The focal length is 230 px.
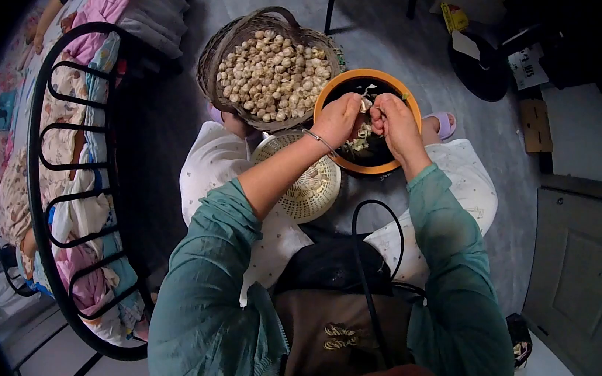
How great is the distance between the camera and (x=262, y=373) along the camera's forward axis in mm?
139

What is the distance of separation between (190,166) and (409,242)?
450mm

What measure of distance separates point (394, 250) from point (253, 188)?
0.300 m

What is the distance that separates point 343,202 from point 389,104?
0.502m

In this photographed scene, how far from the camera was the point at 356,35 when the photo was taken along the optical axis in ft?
2.430

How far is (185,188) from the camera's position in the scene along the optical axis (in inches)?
15.07

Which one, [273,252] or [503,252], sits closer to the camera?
[273,252]

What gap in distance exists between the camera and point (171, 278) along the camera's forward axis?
211 mm

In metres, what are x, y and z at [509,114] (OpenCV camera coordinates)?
(0.947, -0.375, 0.674)

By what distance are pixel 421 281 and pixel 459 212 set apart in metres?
0.162

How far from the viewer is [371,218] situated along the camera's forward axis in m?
0.816

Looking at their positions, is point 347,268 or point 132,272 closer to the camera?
point 347,268

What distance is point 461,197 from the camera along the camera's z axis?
1.182 ft

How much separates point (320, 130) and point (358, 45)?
65.1 cm

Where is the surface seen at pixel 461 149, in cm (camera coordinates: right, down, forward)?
(40.6, -10.8, 46.9)

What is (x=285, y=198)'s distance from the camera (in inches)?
32.72

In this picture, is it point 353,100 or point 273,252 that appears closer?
point 353,100

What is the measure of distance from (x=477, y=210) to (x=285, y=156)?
361 millimetres

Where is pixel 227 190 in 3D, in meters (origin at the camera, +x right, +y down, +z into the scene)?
(-0.111, 0.002, 0.333)

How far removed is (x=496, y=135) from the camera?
2.304 feet

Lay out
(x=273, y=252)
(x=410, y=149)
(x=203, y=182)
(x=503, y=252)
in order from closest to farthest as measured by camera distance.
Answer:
(x=410, y=149) < (x=203, y=182) < (x=273, y=252) < (x=503, y=252)

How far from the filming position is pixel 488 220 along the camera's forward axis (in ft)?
1.063

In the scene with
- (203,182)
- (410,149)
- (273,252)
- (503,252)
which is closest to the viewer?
(410,149)
